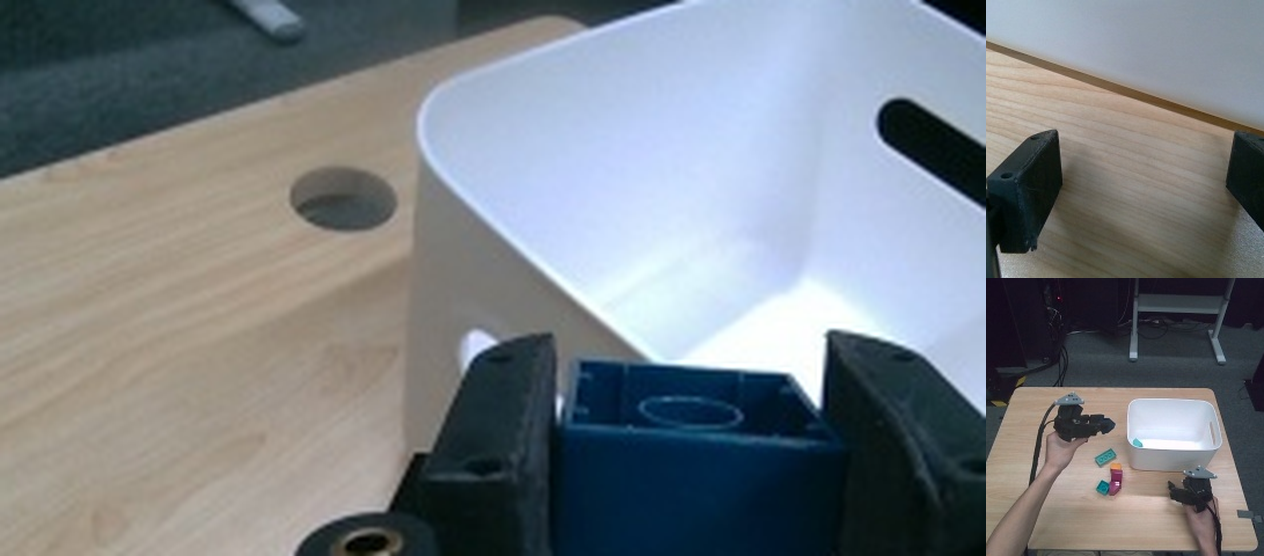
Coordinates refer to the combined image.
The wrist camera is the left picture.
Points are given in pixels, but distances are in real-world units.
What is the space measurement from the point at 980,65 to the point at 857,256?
4.15 inches

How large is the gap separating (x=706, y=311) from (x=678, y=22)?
14.9 cm

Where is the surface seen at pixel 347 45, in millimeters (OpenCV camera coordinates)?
(-271, -444, 1763)

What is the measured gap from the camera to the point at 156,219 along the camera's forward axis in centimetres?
40.5

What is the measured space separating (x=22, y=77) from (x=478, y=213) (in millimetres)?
1542

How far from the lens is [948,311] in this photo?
15.10 inches

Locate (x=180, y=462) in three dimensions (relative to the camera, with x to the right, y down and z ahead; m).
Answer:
(-0.109, 0.066, 0.317)

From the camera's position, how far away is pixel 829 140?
1.314 ft

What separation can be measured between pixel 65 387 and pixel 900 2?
0.362 metres

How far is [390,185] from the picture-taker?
0.448m

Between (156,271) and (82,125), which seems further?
(82,125)

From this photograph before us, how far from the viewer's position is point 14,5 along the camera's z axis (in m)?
1.663

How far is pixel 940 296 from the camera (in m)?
0.385

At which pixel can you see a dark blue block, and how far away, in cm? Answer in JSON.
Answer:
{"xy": [686, 518], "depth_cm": 8.9}

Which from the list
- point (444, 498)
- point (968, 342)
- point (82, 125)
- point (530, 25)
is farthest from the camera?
point (82, 125)

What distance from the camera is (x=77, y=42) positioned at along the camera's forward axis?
1.618 m

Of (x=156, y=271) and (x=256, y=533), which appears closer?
(x=256, y=533)

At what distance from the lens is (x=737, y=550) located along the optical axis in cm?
8.9
